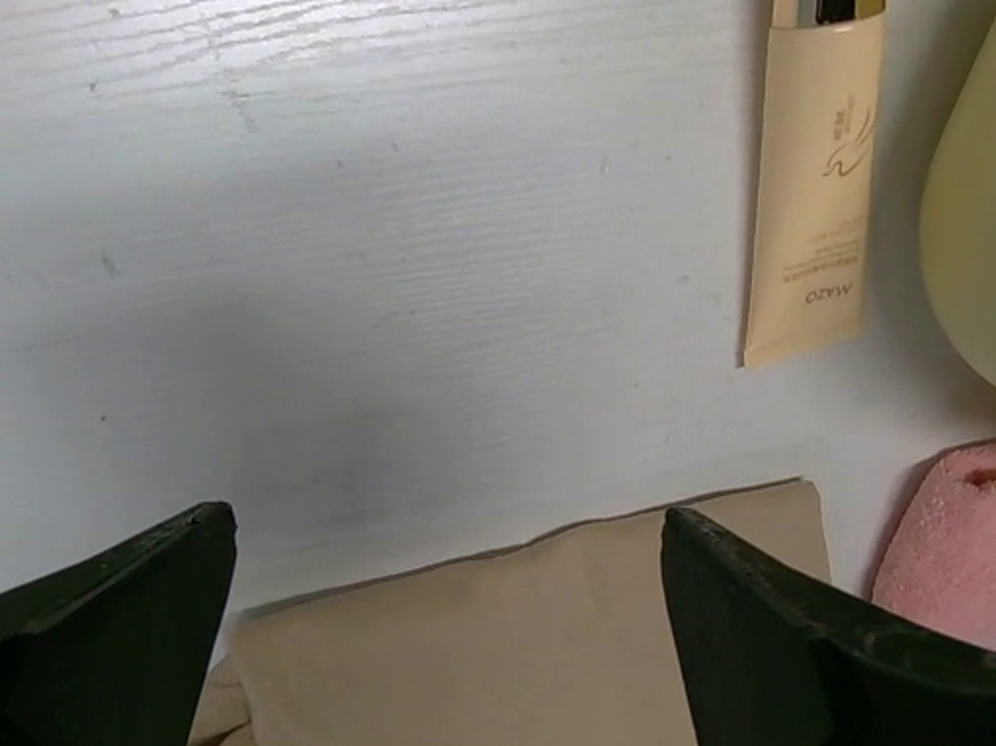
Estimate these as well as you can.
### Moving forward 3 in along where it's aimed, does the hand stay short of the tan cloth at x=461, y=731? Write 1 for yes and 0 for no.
0

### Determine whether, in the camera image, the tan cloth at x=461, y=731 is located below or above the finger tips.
below

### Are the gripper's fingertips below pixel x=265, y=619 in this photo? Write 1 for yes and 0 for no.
0

